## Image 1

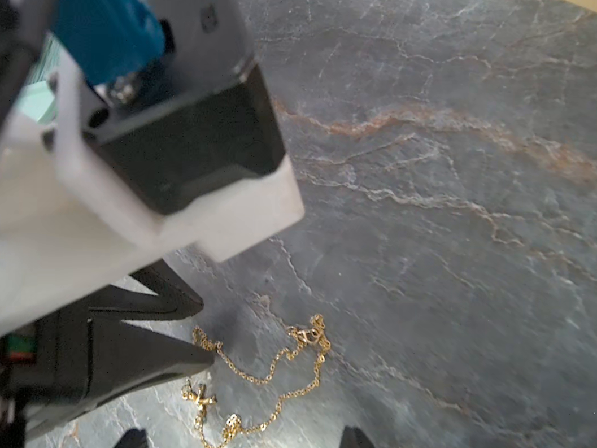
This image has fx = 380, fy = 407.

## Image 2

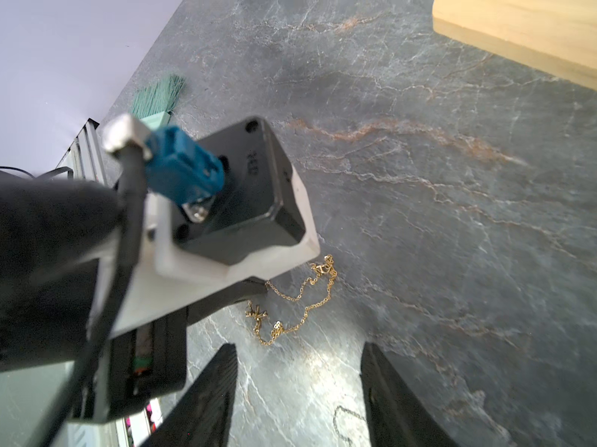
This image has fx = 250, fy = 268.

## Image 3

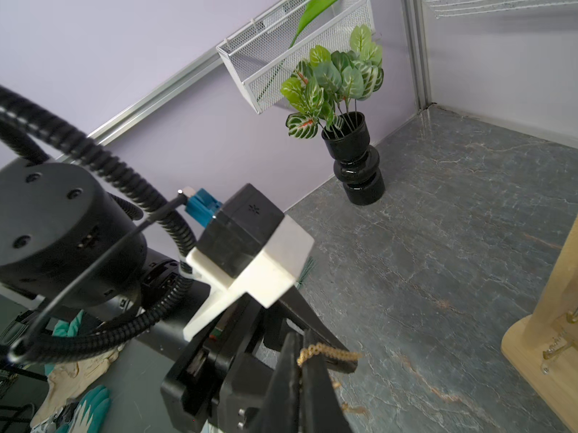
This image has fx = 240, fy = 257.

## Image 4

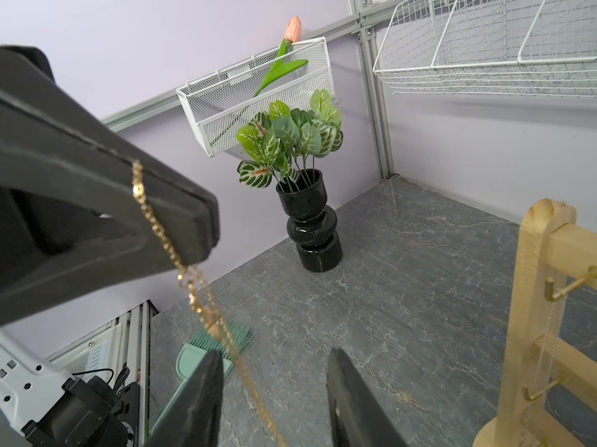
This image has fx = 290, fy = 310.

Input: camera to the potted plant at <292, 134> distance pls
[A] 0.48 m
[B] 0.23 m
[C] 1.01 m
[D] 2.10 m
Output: A
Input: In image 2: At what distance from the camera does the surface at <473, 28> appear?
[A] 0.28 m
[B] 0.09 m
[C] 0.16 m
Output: C
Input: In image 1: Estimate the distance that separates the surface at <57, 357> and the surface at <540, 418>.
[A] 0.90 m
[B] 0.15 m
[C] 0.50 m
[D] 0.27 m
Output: B
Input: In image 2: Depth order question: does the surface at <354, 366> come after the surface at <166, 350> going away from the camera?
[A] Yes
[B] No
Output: A
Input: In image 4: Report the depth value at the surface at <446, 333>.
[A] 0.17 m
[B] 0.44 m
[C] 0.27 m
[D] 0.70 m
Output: B
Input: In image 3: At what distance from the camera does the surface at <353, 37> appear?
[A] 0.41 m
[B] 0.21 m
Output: A
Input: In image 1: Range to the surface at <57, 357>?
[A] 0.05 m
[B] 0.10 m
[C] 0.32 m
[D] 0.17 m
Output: B
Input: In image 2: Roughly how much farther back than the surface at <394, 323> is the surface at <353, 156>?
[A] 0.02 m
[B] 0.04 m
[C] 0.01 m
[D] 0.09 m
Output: B
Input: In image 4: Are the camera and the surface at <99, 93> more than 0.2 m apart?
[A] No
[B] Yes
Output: B
